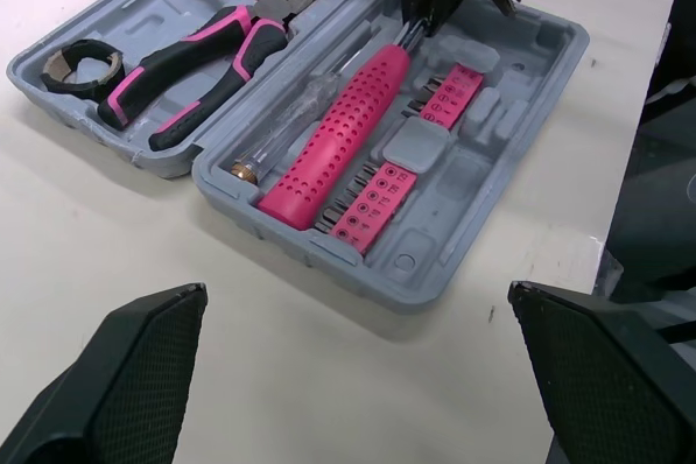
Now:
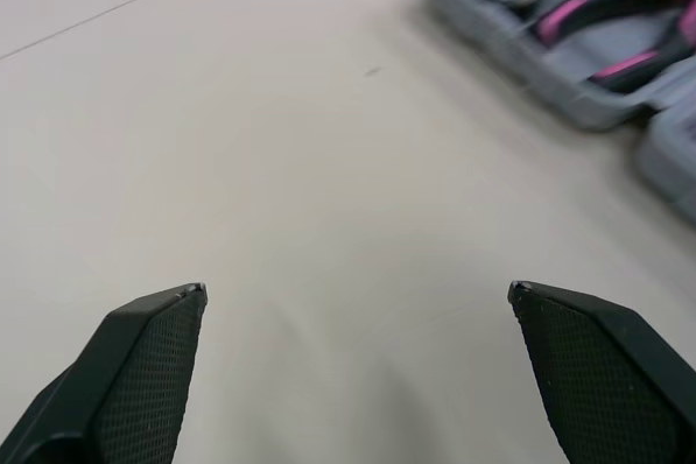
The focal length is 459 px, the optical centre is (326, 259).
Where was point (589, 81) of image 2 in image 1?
[148, 141]
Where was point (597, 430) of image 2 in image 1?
on the gripper
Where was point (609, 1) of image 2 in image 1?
[172, 62]
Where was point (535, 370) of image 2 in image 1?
on the gripper
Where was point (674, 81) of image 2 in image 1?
[217, 121]
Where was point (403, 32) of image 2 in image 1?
[18, 133]
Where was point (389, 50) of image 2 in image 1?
[5, 155]
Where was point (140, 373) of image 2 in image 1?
on the gripper
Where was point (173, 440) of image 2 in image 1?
on the gripper
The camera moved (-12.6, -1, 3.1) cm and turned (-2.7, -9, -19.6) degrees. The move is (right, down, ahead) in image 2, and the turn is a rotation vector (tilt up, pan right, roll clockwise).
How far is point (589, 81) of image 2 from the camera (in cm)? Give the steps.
Same point in image 1: (148, 141)
Lens distortion: small
Without the rotation = (148, 141) rotated by (2.7, 9, 19.6) degrees = (275, 83)
Shift in x = 275 − 589 = -314 px
Pixels from centre = 275 − 326 = -51 px
Depth = (focal length × move right − pixels from centre × move ahead) ÷ shift = (459 × (-12.6) − (-51) × 3.1) ÷ (-314) = (-5783.4 − (-158.1)) ÷ (-314) = -5625.3 ÷ (-314) = 17.9 cm
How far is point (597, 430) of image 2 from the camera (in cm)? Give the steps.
Same point in image 1: it moves with the camera, so can't triangulate
Depth ≈ 7.0 cm
